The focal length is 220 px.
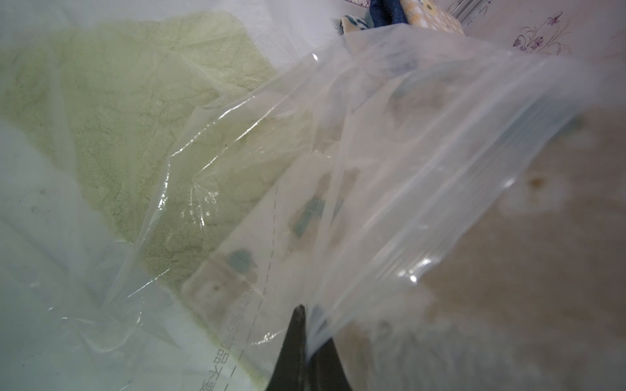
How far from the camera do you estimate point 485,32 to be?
64.0 cm

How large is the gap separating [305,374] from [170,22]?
1.240 feet

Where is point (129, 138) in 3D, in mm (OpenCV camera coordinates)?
(-180, -51, 217)

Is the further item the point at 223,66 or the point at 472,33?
the point at 472,33

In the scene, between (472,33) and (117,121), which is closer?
(117,121)

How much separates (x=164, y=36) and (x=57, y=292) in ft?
0.892

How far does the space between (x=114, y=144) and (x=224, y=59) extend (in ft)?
0.542

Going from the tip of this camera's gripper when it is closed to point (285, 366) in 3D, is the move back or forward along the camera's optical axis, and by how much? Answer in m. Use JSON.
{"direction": "back", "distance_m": 0.031}

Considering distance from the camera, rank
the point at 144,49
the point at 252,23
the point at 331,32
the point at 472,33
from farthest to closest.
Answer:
the point at 472,33 > the point at 331,32 > the point at 252,23 > the point at 144,49

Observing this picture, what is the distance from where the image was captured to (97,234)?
0.607 ft

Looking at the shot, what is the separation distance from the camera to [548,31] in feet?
1.737

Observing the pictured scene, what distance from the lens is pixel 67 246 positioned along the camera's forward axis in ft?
0.575

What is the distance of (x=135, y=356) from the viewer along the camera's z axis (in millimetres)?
171

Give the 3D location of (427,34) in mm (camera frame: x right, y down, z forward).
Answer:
(187, -238, 348)

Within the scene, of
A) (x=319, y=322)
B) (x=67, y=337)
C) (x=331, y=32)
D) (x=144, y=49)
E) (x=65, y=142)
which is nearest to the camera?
(x=319, y=322)

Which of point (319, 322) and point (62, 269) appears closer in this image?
point (319, 322)

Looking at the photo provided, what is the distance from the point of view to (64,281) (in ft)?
0.553

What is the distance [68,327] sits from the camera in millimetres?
162

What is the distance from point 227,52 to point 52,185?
0.764ft

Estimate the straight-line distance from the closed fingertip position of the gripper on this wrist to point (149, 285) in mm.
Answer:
169

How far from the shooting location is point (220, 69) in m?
0.285

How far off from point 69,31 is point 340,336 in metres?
0.378

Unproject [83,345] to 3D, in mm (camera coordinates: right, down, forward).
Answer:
(-169, 106, 162)

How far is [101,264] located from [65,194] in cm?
6.5

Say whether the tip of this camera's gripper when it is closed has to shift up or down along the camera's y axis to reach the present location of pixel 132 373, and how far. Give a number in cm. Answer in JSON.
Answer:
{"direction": "down", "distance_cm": 7.9}

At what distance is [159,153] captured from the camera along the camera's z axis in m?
0.223

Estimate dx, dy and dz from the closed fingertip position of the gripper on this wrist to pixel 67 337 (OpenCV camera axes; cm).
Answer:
(-17.9, 4.9, 6.5)
